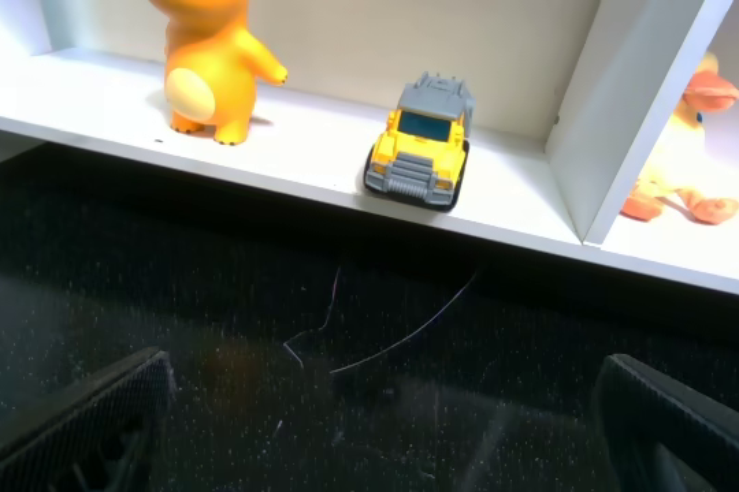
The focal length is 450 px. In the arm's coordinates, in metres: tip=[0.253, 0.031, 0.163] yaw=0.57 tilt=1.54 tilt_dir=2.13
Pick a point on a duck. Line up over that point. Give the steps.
Duck: at (712, 99)
Where the gripper would land: below the image
Offset right in the image ~ 0.230 m
Offset up in the image ~ 0.274 m
Image right, in the arm's axes = (cos(yaw), sin(yaw)) = (cos(0.57), sin(0.57)) = (0.842, 0.540)
Image up, in the arm's axes = (-sin(yaw), cos(yaw)) = (-0.540, 0.842)
Move = offset right * image right + offset up * image up = 0.230 * (0.842, 0.540) + 0.274 * (-0.540, 0.842) = (0.046, 0.355) m
Goal = tip + move = (0.253, 0.031) + (0.046, 0.355) = (0.299, 0.386) m
Length of the move = sqrt(0.046**2 + 0.355**2) = 0.358 m
Lined up before the move (within 0.02 m)? 0.358 >= 0.02, so no
